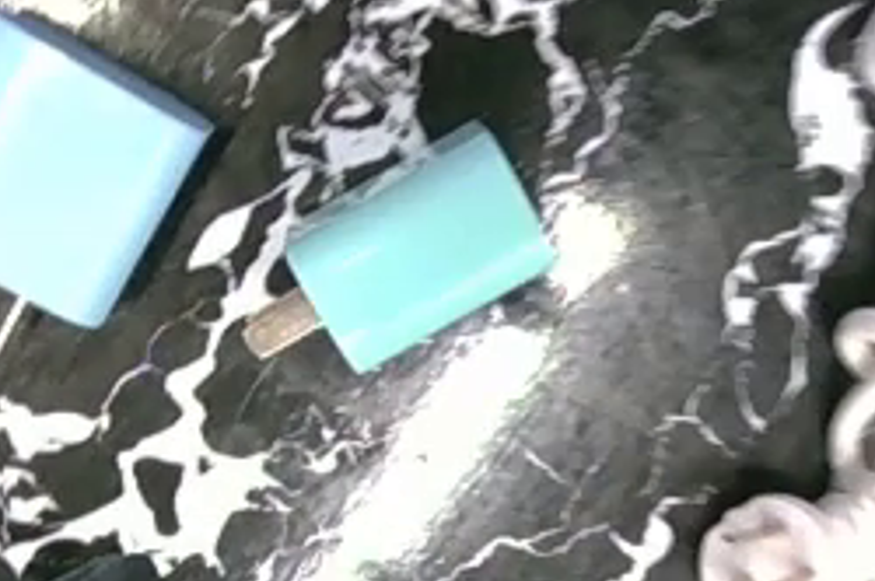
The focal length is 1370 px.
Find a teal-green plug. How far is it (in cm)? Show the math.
Pixel: (439, 239)
Endpoints: (347, 196), (425, 336)
Size in pixels = sqrt((425 - 347)^2 + (336 - 196)^2) = 160 px
Real size: about 2.8 cm
Distance from the camera = focal length * real size / size in pixels = 1370 * 2.8 / 160 = 24.0 cm
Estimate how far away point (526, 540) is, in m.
0.301
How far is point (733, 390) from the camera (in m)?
0.299
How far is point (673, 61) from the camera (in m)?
0.277
